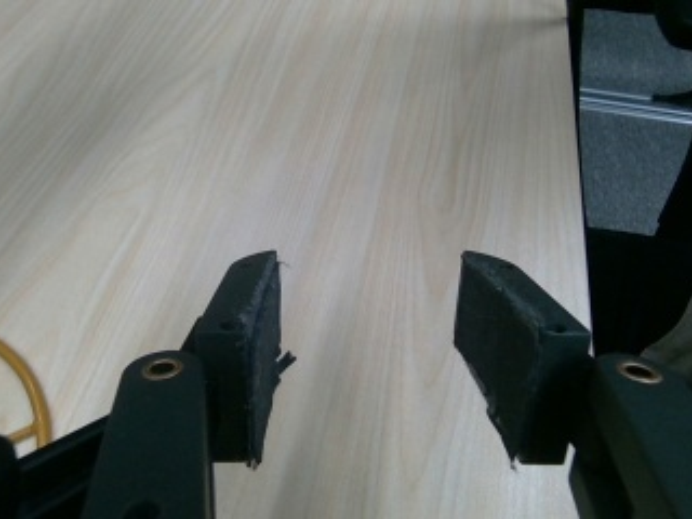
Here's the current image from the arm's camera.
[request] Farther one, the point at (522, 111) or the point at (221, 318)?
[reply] point at (522, 111)
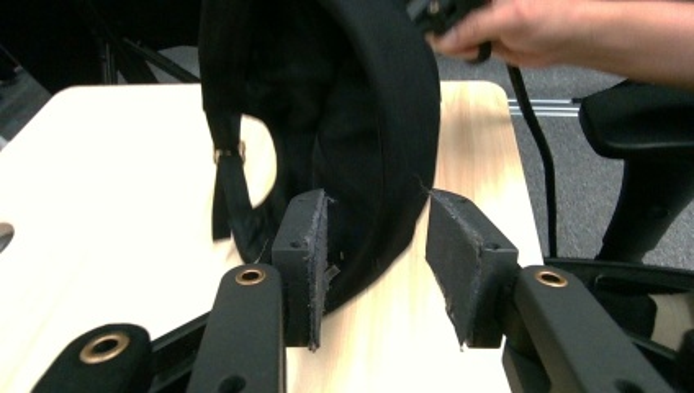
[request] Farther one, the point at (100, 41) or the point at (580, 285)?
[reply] point at (100, 41)
